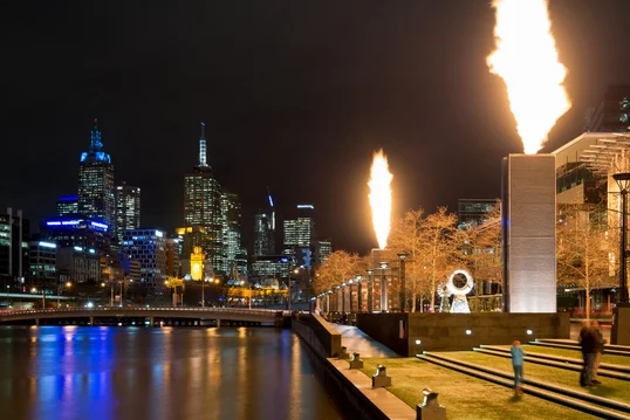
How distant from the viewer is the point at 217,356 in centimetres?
5655

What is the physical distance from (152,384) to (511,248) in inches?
799

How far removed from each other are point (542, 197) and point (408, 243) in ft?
128

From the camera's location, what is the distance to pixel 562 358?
1026 inches

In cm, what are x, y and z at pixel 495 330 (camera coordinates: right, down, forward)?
(915, 610, 3452)

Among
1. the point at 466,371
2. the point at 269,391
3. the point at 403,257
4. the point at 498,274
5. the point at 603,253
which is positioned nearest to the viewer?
the point at 466,371

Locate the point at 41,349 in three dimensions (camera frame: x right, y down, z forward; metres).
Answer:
(-27.03, 13.79, 68.02)

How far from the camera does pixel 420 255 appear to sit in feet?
247

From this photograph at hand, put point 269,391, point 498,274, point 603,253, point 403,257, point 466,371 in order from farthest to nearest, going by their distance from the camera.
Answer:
point 498,274, point 603,253, point 403,257, point 269,391, point 466,371

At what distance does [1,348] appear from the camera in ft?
234

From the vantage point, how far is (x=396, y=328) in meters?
38.4

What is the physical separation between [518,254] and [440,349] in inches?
255

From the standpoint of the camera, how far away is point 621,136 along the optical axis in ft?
229

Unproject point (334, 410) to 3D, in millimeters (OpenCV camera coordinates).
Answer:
(727, 7519, 25679)

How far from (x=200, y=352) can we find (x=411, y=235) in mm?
29127

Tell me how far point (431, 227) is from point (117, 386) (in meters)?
48.6

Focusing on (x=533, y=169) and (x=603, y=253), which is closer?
(x=533, y=169)

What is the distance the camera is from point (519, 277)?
36.1m

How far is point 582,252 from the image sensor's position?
208 feet

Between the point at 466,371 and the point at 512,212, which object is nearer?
the point at 466,371

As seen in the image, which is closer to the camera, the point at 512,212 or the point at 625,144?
the point at 512,212

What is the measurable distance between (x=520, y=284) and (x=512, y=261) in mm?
1312

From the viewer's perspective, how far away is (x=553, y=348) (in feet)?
102
